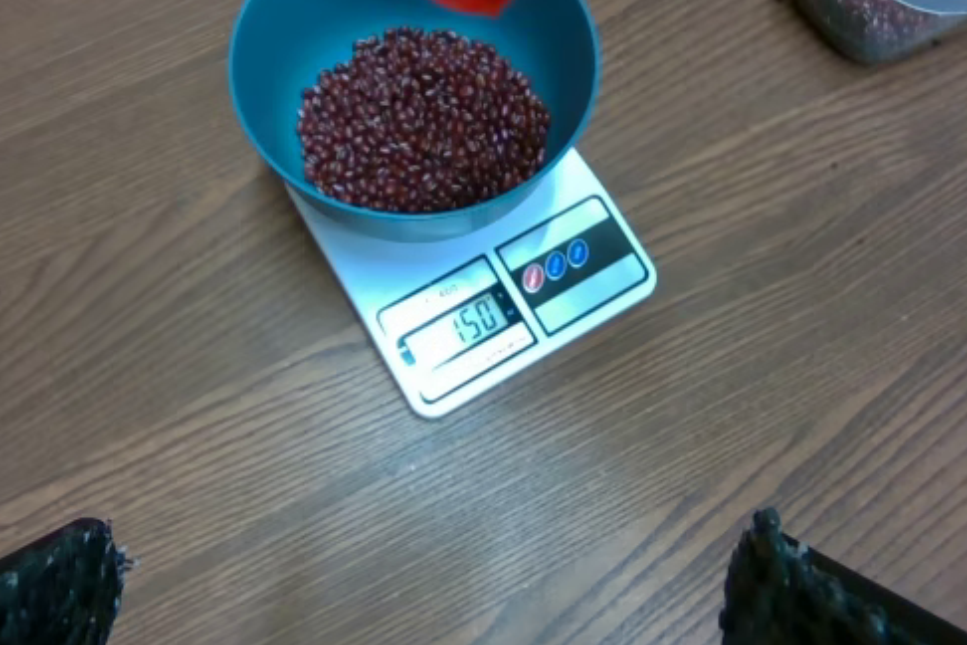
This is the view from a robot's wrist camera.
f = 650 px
fingertip plane to the blue bowl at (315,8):
11.9 in.
fingertips → the white scale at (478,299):
10.0 in.
TCP lateral offset to the blue bowl:
2.4 in to the left.
Cam view up-or-down from the gripper axis for the blue bowl:
Up.
